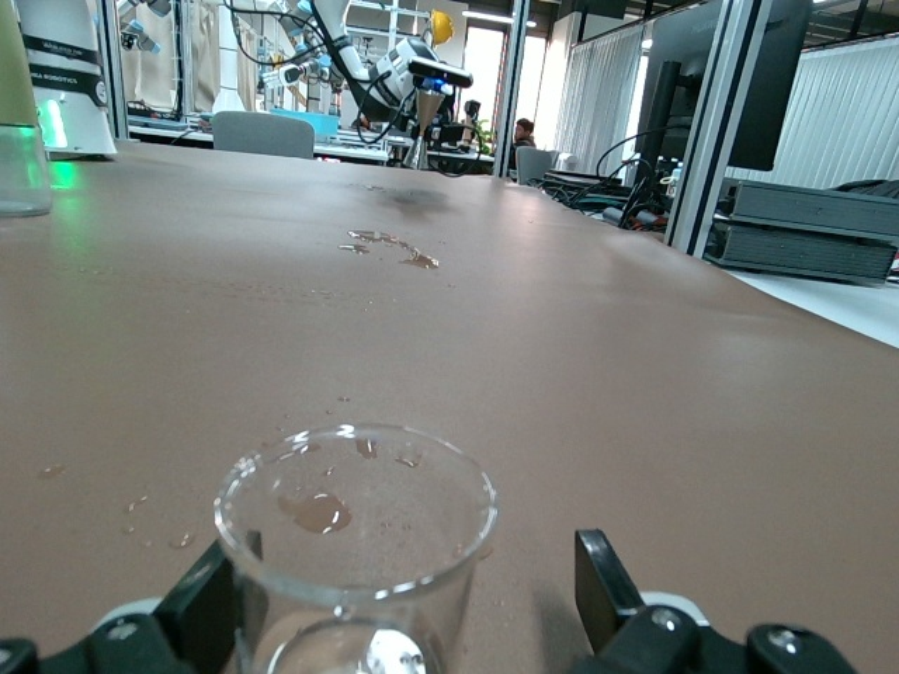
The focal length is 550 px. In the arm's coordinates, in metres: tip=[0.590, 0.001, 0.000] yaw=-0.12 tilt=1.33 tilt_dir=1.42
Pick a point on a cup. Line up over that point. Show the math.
Cup: pixel (354, 527)
Where the gripper would land: (413, 560)
Error right in the image ≈ -0.019 m
Error up in the image ≈ 0.011 m
Image right, in the arm's axes = (cos(yaw), sin(yaw)) = (cos(-0.12), sin(-0.12)) = (0.993, -0.120)
Image up, in the arm's axes = (-sin(yaw), cos(yaw)) = (0.120, 0.993)
Move = error right × image right + error up × image up = -0.019 × (0.993, -0.120) + 0.011 × (0.120, 0.993) = (-0.018, 0.013) m
New position = tip + move = (0.590, 0.001) + (-0.018, 0.013) = (0.572, 0.014) m
Length of the move = √((-0.018)² + 0.013²) = 0.022 m
Already lined up (within 0.02 m)? 0.022 ≥ 0.02, so no
